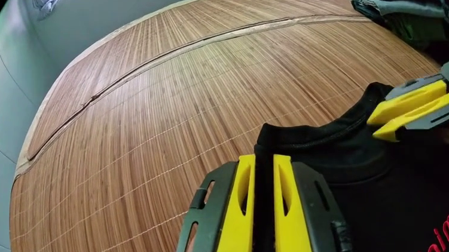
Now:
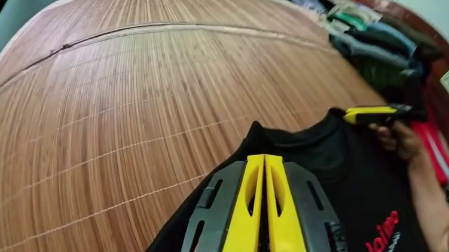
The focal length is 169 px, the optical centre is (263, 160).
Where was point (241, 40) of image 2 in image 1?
[252, 40]
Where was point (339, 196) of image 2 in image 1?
[382, 198]
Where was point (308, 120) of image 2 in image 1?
[339, 108]
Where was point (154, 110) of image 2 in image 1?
[172, 140]
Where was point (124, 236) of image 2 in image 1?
out of view
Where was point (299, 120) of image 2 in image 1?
[326, 110]
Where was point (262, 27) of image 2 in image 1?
[273, 18]
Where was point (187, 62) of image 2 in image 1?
[198, 82]
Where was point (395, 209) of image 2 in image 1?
out of view
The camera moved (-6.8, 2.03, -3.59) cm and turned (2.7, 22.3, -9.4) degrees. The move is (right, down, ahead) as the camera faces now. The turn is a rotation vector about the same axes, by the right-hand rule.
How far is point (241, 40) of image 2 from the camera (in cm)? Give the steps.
In image 1: (252, 40)
Lens distortion: too large to triangulate
Depth ~ 42.4 cm
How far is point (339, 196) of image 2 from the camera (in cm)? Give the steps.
In image 1: (382, 198)
Lens distortion: too large to triangulate
Depth ~ 27.9 cm
